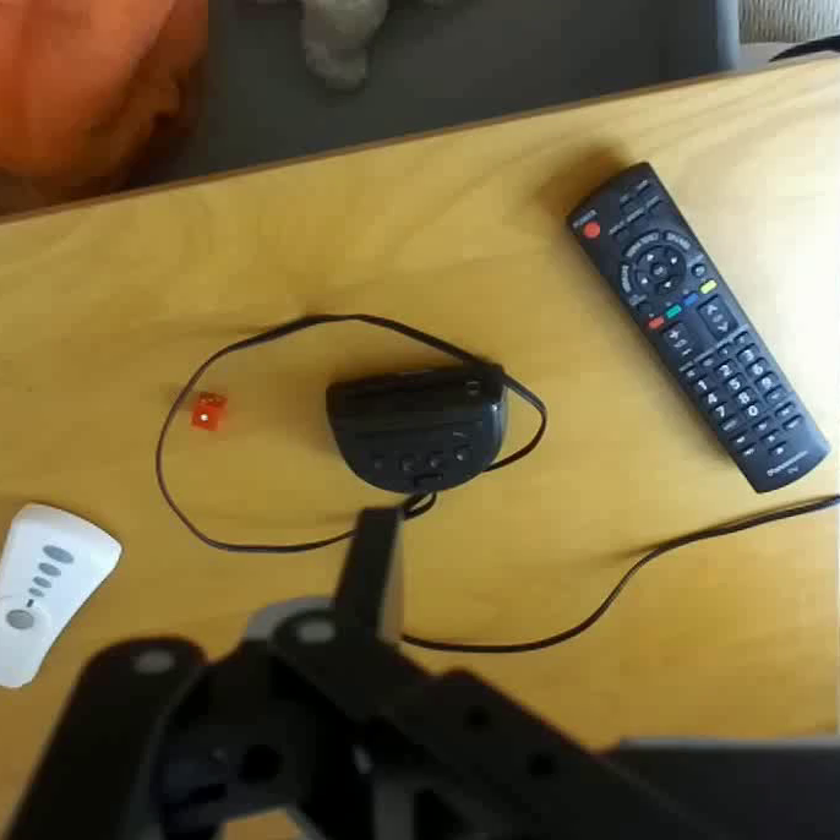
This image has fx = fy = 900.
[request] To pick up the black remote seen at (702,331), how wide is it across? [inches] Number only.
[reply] 2
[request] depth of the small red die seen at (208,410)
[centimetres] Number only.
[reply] 52
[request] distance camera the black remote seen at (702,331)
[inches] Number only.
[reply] 20
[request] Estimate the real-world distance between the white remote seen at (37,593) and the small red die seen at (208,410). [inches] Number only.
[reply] 6
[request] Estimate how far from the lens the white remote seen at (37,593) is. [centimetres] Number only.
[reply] 55
